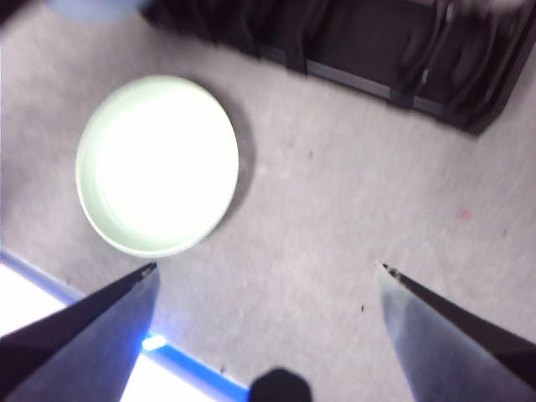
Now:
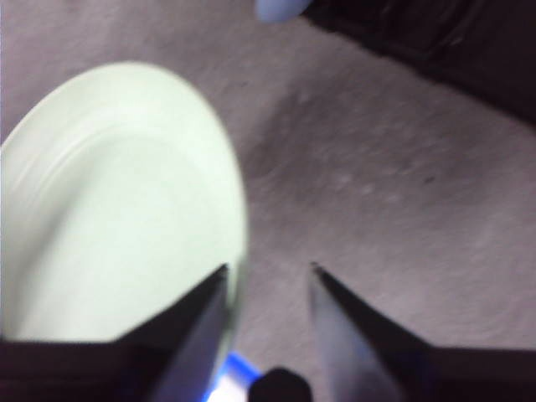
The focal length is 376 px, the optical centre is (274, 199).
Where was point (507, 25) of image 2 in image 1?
[353, 21]
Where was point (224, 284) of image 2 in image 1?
on the gripper
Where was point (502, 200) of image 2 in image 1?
[369, 162]
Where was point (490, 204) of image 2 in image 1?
[360, 167]
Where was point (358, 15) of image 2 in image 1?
[236, 23]
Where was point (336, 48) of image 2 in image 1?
[224, 53]
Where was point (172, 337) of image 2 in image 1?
on the gripper
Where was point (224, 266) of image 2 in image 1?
on the gripper
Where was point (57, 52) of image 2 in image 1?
out of view
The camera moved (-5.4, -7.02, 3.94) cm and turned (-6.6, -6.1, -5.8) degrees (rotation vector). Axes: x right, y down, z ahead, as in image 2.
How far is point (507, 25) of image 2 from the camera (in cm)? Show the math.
In image 1: (353, 21)
Lens distortion: small
Without the rotation = (353, 21) rotated by (6.6, 6.1, 5.8) degrees = (425, -30)
Shift in x = 425 − 507 = -82 px
Pixels from centre = 425 − 274 = 151 px
Depth = (focal length × move right − pixels from centre × move ahead) / shift = (376 × (-5.4) − 151 × 3.94) / (-82) = (-2030.4 − 594.94) / (-82) = -2625.34 / (-82) = 32.0 cm
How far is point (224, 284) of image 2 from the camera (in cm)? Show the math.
In image 1: it moves with the camera, so can't triangulate
Depth ≈ 11.5 cm
